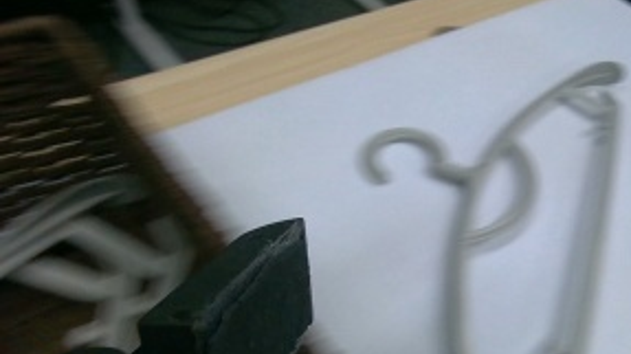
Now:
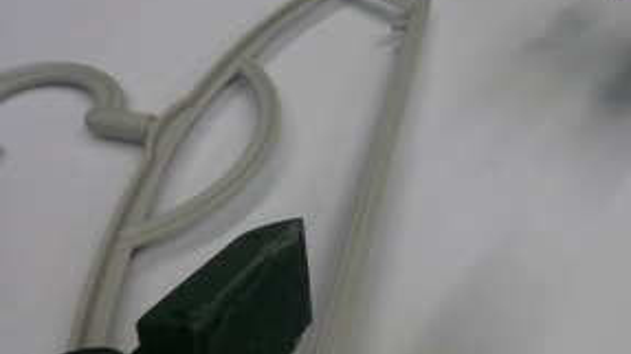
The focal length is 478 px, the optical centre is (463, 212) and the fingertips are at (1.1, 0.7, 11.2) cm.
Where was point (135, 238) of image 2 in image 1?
[468, 240]
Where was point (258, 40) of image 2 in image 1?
[517, 124]
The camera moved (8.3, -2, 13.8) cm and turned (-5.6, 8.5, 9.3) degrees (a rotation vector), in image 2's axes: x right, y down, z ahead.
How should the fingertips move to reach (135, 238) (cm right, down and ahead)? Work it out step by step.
In image 1: (468, 240)
Lens distortion: small
Without the rotation = (468, 240) rotated by (5.6, -8.5, -9.3) degrees = (398, 198)
Disparity in x = 398 − 135 = 263 px
Pixels from centre = 398 − 463 = -65 px
Depth = (focal length × move right − pixels from centre × move ahead) ÷ disparity = (478 × 8.3 − (-65) × 13.8) ÷ 263 = (3967.4 − (-897)) ÷ 263 = 4864.4 ÷ 263 = 18.5 cm
Right of the camera ≈ -12.9 cm
Down from the camera ≈ 1.0 cm
Offset = (right, down, depth) − fingertips = (-12.9, 1.0, 18.5) − (1.1, 0.7, 11.2) = (-14.0, 0.3, 7.3) cm
Would closing now pinch that exact spot? no
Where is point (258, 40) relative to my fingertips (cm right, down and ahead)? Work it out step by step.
In image 1: (517, 124)
Lens distortion: small
Without the rotation = (517, 124) rotated by (5.6, -8.5, -9.3) degrees = (427, 73)
Disparity in x = 427 − 258 = 169 px
Pixels from centre = 427 − 463 = -36 px
Depth = (focal length × move right − pixels from centre × move ahead) ÷ disparity = (478 × 8.3 − (-36) × 13.8) ÷ 169 = (3967.4 − (-496.8)) ÷ 169 = 4464.2 ÷ 169 = 26.4 cm
Right of the camera ≈ -11.5 cm
Down from the camera ≈ -9.6 cm
Offset = (right, down, depth) − fingertips = (-11.5, -9.6, 26.4) − (1.1, 0.7, 11.2) = (-12.6, -10.3, 15.2) cm
Would closing now pinch that exact spot? no
